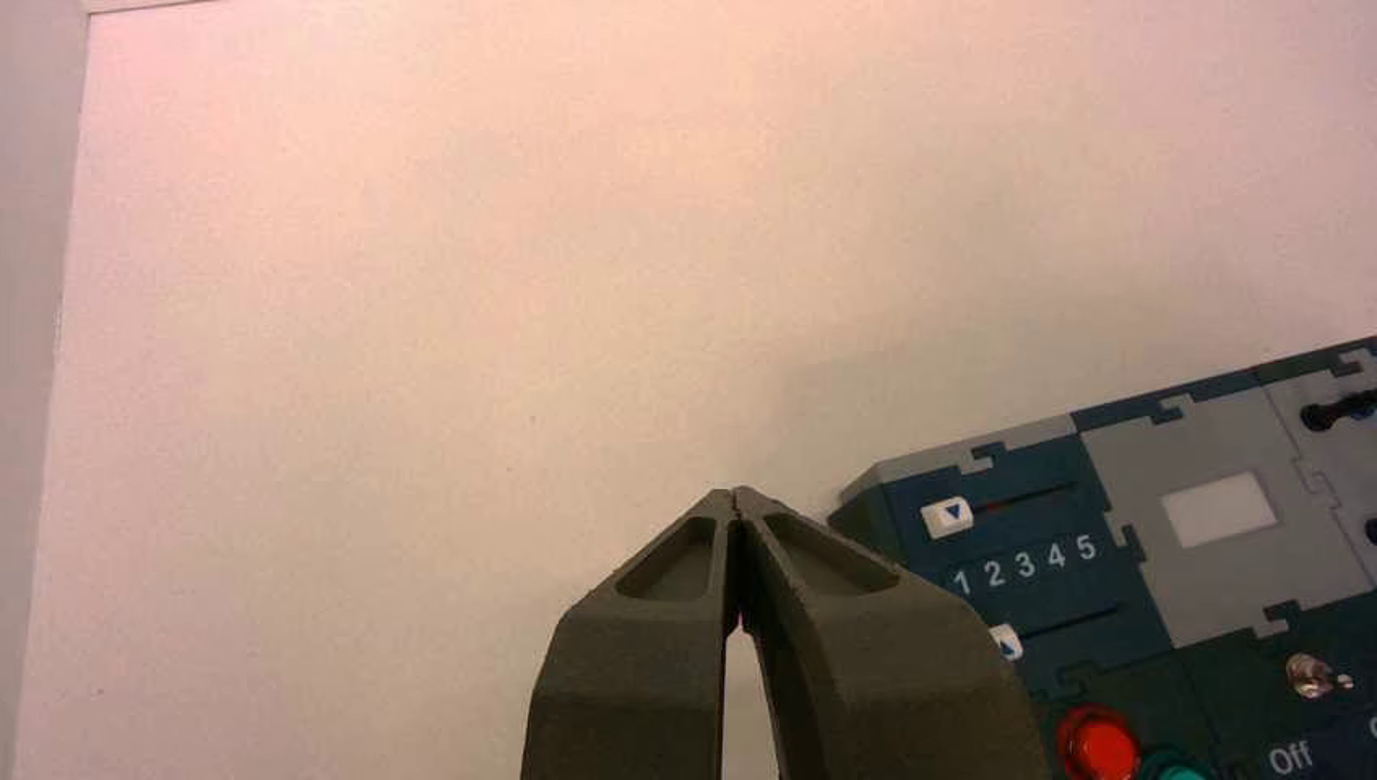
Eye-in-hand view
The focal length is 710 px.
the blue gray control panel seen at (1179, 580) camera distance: 31 cm
